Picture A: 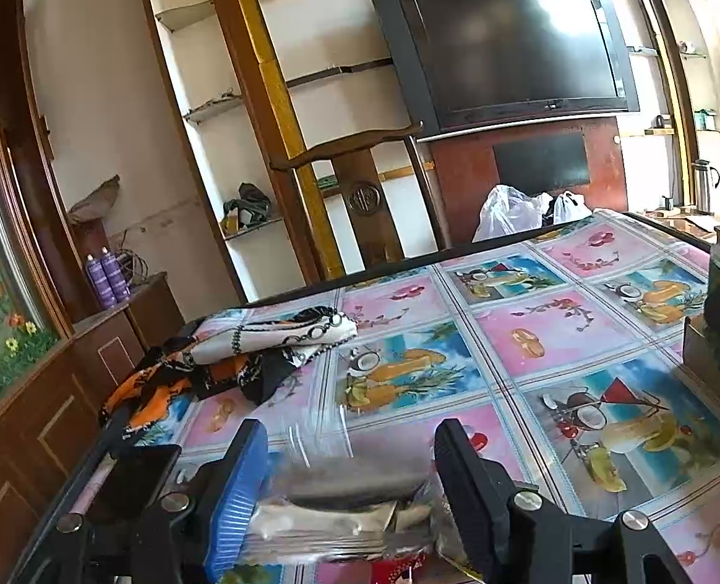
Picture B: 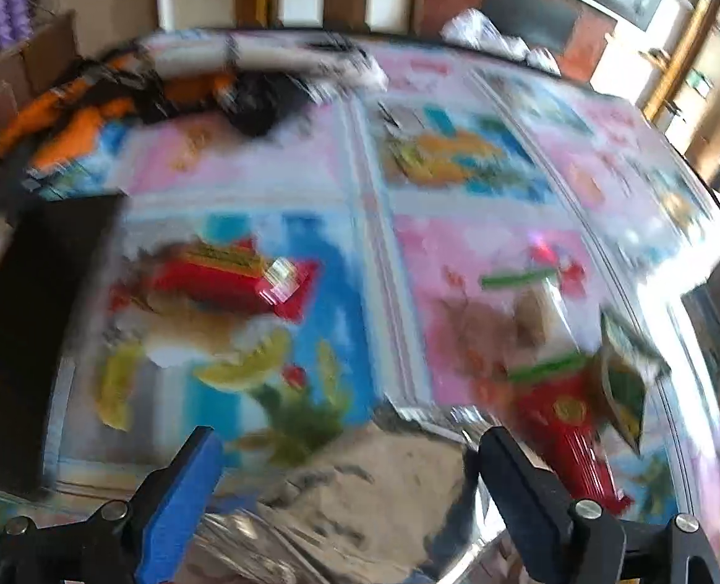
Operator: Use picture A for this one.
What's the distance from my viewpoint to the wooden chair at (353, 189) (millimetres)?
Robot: 1089 mm
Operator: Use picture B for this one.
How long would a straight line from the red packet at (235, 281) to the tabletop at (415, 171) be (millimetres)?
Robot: 139 mm
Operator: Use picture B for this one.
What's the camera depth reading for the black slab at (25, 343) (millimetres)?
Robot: 116 mm
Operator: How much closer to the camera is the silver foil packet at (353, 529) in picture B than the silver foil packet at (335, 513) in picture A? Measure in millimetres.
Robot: 107 mm
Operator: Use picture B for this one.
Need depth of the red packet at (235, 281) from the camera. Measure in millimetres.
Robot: 141 mm
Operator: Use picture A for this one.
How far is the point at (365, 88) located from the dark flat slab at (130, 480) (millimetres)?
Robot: 1538 mm
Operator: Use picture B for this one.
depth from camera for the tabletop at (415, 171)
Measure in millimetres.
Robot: 228 mm
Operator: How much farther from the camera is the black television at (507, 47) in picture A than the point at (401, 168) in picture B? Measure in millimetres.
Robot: 1037 mm
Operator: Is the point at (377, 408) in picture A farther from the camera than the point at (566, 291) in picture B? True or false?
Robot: true
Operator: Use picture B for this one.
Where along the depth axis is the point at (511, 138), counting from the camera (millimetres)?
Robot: 284 mm
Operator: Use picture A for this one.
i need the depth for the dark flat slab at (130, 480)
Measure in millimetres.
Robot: 263 mm
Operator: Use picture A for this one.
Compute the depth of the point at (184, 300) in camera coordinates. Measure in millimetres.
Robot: 1646 mm
